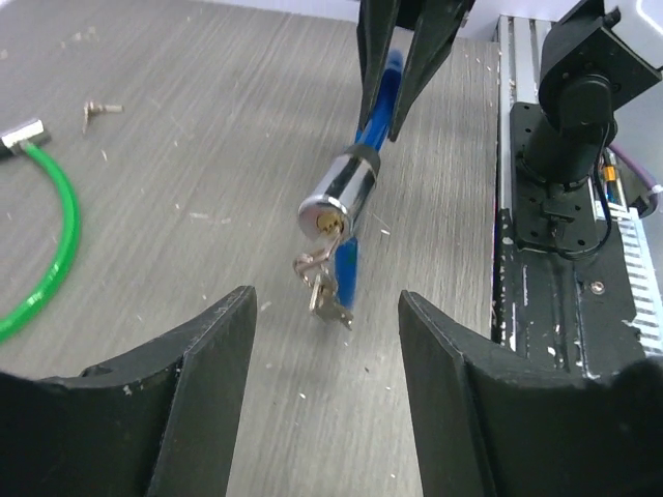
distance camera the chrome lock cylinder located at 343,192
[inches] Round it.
7 inches
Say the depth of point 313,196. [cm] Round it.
16 centimeters
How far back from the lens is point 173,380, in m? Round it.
0.07 meters
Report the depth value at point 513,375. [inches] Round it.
3 inches
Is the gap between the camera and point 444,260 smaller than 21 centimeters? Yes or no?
no
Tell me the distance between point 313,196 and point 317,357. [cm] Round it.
17 centimeters
